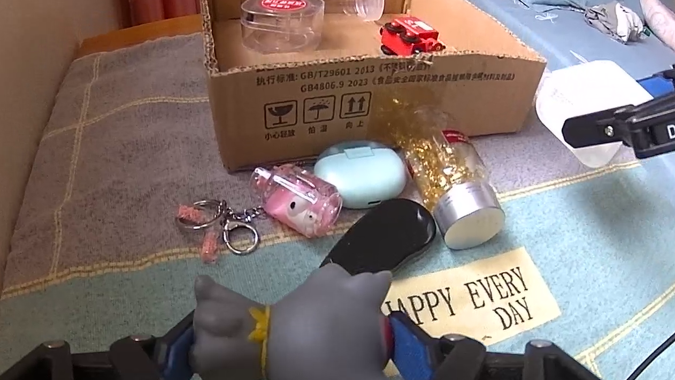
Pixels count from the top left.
Someone ordered these by distance from the lens, farthest first: the gray cat toy, then the red toy train. Is that correct or wrong? wrong
Leaving out the nearer of the gray cat toy and the red toy train to the camera, is the red toy train the one left? yes
